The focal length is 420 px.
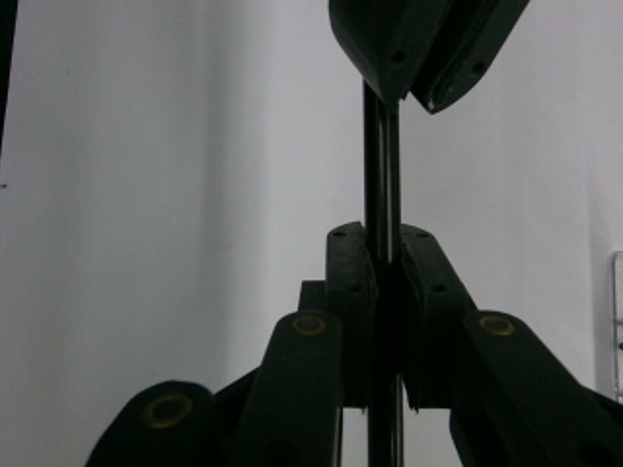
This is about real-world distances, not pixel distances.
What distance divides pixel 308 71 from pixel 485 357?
0.15 meters

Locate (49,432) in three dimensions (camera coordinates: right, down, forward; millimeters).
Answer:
(-82, 63, 138)

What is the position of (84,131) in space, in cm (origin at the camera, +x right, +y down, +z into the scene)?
(-7.7, -3.5, 14.9)

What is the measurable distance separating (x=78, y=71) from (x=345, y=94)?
0.10 meters

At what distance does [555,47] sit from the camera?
243 mm

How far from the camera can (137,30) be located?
0.16 meters

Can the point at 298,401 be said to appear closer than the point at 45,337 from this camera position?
Yes

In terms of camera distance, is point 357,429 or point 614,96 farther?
point 614,96

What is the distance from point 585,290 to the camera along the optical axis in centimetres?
23.4

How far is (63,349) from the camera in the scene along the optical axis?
141 mm

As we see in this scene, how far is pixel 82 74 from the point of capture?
0.494ft

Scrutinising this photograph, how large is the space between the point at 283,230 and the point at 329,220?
2.1cm

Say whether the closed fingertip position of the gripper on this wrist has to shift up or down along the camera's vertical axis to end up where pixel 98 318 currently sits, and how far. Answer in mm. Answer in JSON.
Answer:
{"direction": "down", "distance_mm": 22}

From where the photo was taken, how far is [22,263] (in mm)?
140

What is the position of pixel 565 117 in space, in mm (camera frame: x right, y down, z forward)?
(152, -69, 241)

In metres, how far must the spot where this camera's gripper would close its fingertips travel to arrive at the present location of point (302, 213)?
0.07

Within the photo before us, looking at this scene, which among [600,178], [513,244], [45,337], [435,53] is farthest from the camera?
[600,178]

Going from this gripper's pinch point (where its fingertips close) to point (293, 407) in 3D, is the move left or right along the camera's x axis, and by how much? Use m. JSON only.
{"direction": "left", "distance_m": 0.019}

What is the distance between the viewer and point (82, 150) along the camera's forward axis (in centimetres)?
14.9

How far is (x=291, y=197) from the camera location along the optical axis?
0.17 m

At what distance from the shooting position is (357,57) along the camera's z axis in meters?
0.07

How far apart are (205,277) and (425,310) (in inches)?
4.21

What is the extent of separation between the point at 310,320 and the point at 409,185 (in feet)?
0.46

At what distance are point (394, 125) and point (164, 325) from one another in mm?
115

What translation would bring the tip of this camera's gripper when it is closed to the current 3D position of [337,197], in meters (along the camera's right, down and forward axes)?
(-0.005, -0.022, 0.071)

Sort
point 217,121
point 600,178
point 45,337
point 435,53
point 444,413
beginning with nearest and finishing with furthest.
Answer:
point 435,53
point 45,337
point 217,121
point 444,413
point 600,178

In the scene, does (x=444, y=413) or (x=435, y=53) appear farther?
(x=444, y=413)
